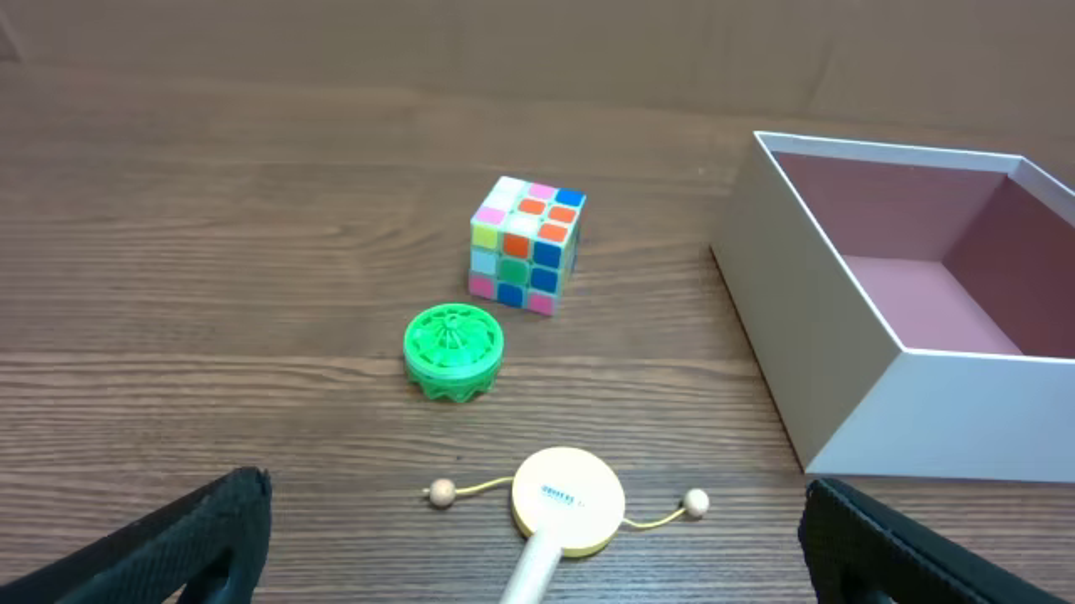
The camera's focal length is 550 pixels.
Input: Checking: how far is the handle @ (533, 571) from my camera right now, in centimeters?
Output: 21.1 centimeters
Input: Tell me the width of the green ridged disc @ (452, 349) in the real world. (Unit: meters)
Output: 0.050 meters
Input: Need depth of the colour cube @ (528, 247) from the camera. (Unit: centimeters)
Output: 30.6 centimeters
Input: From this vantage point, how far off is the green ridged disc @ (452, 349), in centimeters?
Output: 27.9 centimeters
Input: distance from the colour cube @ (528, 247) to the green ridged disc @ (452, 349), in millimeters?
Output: 72 millimeters
